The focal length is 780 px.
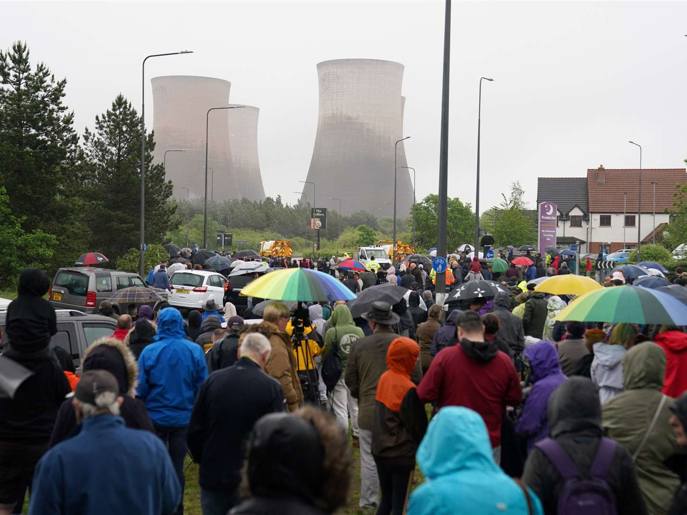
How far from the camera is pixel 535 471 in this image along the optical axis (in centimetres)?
322

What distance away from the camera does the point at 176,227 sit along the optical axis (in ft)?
143

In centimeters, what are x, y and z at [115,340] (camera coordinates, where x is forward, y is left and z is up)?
(473, 139, -51)

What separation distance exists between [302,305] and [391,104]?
64.6m

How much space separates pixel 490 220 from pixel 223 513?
52.4 m

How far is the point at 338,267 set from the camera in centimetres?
2432

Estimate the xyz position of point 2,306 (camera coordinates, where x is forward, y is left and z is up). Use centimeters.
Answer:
(1161, 508, -73)

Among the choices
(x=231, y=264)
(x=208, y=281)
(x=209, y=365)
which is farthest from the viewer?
(x=231, y=264)

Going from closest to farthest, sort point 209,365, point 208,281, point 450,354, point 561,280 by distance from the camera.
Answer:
point 450,354 → point 209,365 → point 561,280 → point 208,281

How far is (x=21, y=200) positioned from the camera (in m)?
32.4

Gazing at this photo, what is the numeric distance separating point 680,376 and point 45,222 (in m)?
31.6

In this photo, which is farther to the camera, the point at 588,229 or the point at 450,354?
the point at 588,229

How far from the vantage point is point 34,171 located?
32365mm

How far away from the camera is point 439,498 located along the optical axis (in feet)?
8.64

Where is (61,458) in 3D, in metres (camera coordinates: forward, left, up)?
(3.05, 1.10, -0.78)

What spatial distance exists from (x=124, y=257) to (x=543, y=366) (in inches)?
1399

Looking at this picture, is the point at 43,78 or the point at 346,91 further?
the point at 346,91

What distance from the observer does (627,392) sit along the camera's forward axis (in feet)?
13.5

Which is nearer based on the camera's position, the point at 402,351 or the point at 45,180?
the point at 402,351

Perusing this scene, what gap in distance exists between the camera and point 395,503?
17.1 feet

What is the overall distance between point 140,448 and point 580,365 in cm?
399

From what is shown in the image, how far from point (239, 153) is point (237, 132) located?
206 centimetres

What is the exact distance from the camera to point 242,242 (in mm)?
72635
